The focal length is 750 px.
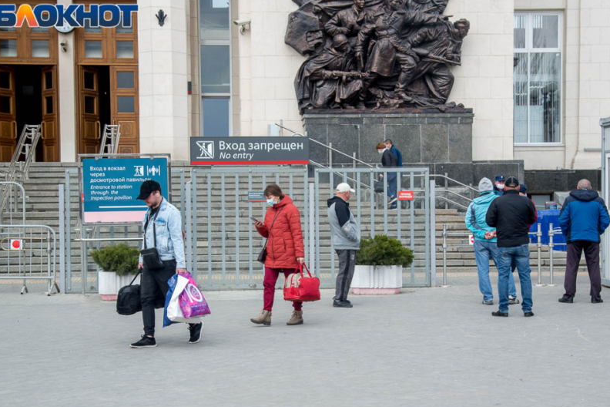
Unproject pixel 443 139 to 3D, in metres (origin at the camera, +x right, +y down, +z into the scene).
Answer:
(3.97, -1.85, 21.60)

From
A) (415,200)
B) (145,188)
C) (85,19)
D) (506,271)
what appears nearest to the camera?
(145,188)

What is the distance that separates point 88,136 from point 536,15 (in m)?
15.6

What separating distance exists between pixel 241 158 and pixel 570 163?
1452cm

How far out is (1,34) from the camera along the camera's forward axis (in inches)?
985

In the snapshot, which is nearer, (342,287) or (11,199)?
(342,287)

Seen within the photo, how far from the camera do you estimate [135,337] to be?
8860 mm

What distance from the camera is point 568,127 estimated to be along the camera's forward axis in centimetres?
2475

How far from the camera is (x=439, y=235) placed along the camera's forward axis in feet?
55.0

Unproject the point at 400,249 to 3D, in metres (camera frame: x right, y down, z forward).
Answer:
(1.59, 0.76, 12.51)

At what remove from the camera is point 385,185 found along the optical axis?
13645 mm

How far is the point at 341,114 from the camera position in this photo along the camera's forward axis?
2137 cm

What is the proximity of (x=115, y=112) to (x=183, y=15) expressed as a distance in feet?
14.4

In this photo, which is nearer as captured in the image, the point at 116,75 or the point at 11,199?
the point at 11,199

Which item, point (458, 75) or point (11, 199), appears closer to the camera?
point (11, 199)

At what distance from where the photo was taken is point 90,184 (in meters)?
12.4

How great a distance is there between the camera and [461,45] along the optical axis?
22.6 meters

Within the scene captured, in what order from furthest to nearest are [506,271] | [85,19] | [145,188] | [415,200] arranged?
1. [85,19]
2. [415,200]
3. [506,271]
4. [145,188]

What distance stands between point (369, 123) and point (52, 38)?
11476 mm

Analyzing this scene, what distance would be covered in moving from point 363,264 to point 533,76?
1517 cm

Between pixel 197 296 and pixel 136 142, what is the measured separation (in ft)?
58.7

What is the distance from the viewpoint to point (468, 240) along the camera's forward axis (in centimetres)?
1681

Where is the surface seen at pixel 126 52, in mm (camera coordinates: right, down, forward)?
(-6055, -5139, 25396)
